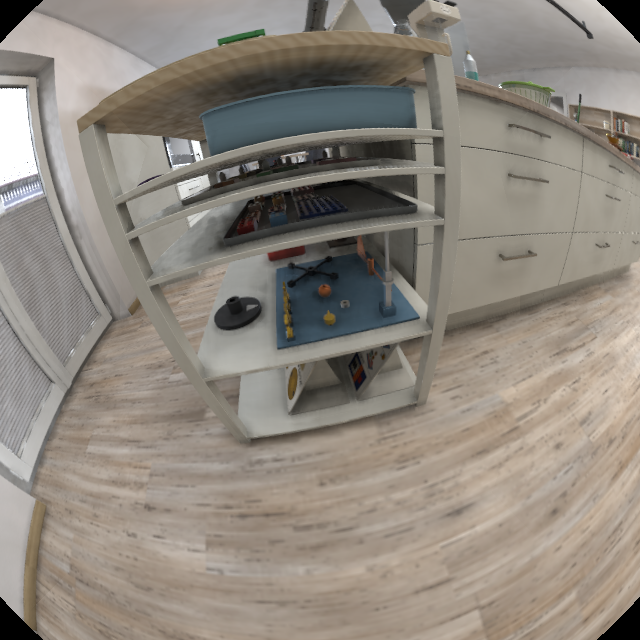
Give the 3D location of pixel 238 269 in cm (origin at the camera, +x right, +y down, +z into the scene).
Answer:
(-32.6, -20.2, 97.1)

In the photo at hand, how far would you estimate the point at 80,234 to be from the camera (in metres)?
1.105

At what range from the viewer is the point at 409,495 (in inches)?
20.47

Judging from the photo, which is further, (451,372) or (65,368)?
(65,368)

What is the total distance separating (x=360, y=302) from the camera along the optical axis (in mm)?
649

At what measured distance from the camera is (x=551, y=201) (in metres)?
0.592

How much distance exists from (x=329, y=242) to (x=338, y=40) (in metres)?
0.829

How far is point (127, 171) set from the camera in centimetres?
124.9

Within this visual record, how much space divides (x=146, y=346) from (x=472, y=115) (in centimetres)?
173.1

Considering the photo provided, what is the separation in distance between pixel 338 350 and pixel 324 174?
1.137ft

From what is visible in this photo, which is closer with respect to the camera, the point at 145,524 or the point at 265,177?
the point at 265,177

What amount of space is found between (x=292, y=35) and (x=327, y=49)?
2.21 inches

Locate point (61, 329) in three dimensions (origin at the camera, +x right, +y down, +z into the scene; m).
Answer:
(-1.562, 0.057, 0.972)

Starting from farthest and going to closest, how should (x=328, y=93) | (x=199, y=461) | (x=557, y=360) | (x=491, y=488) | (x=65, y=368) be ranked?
(x=65, y=368)
(x=557, y=360)
(x=199, y=461)
(x=491, y=488)
(x=328, y=93)

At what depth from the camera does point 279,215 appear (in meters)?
0.436

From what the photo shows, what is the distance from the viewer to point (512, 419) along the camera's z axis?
1.981 ft

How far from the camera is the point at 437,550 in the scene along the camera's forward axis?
0.382 metres

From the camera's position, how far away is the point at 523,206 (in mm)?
602

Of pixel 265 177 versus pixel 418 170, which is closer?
pixel 418 170

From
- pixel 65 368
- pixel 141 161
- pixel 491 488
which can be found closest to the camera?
pixel 491 488

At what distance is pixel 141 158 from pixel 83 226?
0.620 metres

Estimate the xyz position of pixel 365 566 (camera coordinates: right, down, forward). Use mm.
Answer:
(106, 575, 390)

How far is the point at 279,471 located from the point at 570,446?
0.925 m
